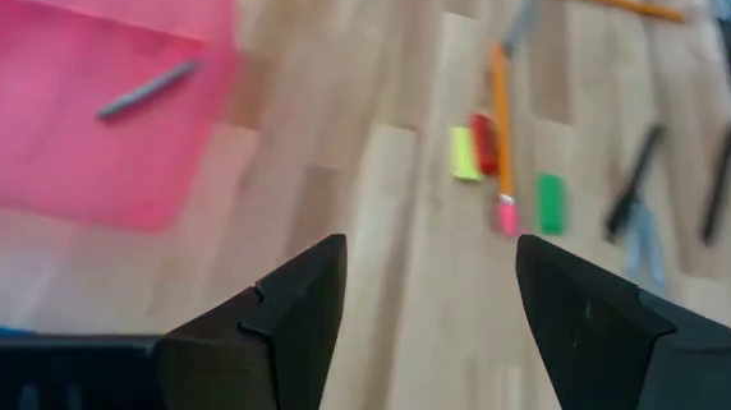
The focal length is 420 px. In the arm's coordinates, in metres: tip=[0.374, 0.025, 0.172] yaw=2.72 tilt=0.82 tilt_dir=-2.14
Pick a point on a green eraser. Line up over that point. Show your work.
Green eraser: pixel (550, 182)
Spot straight below the gripper: (374, 336)
Error right in the image ≈ 0.141 m
Error up in the image ≈ 0.123 m
Image right, in the arm's axes = (cos(yaw), sin(yaw)) = (cos(2.72), sin(2.72)) = (-0.912, 0.409)
Image up, in the arm's axes = (-sin(yaw), cos(yaw)) = (-0.409, -0.912)
Move = error right · image right + error up · image up = 0.141 · (-0.912, 0.409) + 0.123 · (-0.409, -0.912) = (-0.179, -0.055) m
New position = tip + move = (0.374, 0.025) + (-0.179, -0.055) = (0.195, -0.030) m
Length of the move = √((-0.179)² + (-0.055)²) = 0.187 m
Lined up before moving (within 0.02 m)? 0.187 ≥ 0.02, so no
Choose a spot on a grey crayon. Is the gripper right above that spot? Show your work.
Grey crayon: pixel (127, 101)
Spot straight below the gripper: (374, 336)
Error right in the image ≈ -0.192 m
Error up in the image ≈ 0.159 m
Image right, in the arm's axes = (cos(yaw), sin(yaw)) = (cos(2.72), sin(2.72)) = (-0.912, 0.409)
Image up, in the arm's axes = (-sin(yaw), cos(yaw)) = (-0.409, -0.912)
Move = error right · image right + error up · image up = -0.192 · (-0.912, 0.409) + 0.159 · (-0.409, -0.912) = (0.110, -0.224) m
New position = tip + move = (0.374, 0.025) + (0.110, -0.224) = (0.484, -0.199) m
Length of the move = √(0.110² + (-0.224)²) = 0.250 m
Lined up (within 0.02 m)? 0.250 ≥ 0.02, so no
